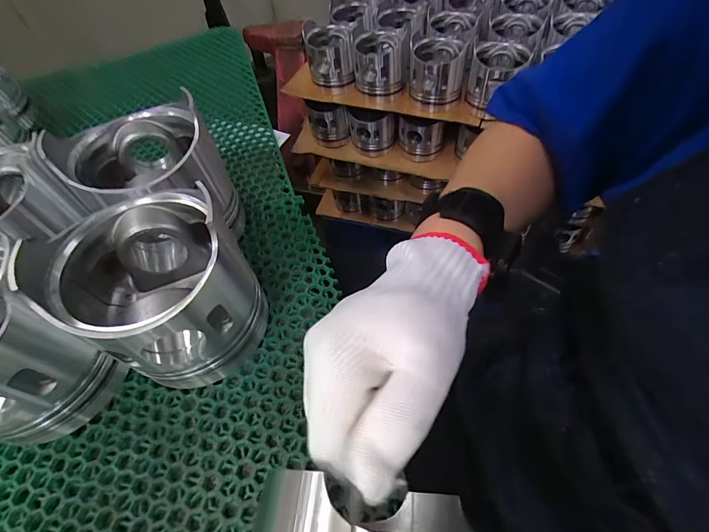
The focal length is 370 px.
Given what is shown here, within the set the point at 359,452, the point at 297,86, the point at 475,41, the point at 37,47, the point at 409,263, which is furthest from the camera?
the point at 37,47

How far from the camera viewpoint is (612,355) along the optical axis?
0.22 meters

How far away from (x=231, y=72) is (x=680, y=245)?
1.748ft

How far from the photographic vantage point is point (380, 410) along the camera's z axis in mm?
141

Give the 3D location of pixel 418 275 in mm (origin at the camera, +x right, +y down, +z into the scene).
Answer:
(32, 5, 184)

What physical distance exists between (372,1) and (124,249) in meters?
0.81

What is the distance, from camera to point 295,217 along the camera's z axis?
1.139ft

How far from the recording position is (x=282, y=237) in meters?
0.33

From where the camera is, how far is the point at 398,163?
80.5 cm

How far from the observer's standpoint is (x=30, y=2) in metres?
1.29

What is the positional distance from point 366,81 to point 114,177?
0.54 m

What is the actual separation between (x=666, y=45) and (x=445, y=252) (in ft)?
0.67

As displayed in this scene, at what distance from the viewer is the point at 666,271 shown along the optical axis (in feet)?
0.54

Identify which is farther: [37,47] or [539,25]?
[37,47]

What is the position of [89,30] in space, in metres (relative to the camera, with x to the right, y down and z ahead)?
(-0.911, -0.809, 1.310)

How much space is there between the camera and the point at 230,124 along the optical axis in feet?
1.46

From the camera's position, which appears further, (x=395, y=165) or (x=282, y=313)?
(x=395, y=165)

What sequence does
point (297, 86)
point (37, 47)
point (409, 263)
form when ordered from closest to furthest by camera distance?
1. point (409, 263)
2. point (297, 86)
3. point (37, 47)

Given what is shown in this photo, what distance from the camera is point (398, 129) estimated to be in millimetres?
773

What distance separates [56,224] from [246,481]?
0.754ft

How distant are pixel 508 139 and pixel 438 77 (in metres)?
0.45

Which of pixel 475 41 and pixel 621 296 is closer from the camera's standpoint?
pixel 621 296

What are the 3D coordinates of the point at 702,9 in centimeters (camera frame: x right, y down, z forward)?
(20.9, -15.4, 21.9)
